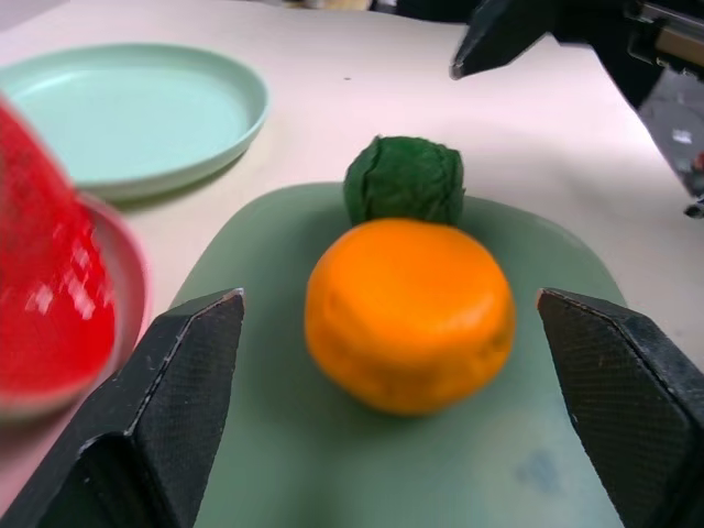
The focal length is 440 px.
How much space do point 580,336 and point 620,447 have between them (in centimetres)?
2.1

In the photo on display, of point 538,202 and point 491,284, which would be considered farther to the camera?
point 538,202

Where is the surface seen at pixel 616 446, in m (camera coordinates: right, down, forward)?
(0.045, 0.030, 0.072)

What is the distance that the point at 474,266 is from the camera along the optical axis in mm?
149

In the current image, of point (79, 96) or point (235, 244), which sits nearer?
point (235, 244)

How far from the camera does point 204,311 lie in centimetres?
8.0

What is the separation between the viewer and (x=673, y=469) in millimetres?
60

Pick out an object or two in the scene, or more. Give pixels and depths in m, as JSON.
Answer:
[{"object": "fruit", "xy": [408, 312], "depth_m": 0.133}]

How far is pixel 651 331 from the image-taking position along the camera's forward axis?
71 millimetres

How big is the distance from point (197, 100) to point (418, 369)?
0.940 ft

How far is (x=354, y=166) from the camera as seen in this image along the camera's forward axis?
20.1cm

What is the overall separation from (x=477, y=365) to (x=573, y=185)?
8.10 inches

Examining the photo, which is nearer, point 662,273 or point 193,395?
point 193,395

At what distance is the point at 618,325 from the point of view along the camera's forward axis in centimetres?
7.3

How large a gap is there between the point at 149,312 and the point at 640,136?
380 millimetres

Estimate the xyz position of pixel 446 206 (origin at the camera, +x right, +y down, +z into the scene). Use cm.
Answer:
(4.2, -2.7, 19.6)

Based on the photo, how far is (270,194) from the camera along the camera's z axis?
25.6 centimetres

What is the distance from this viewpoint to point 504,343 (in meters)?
0.140
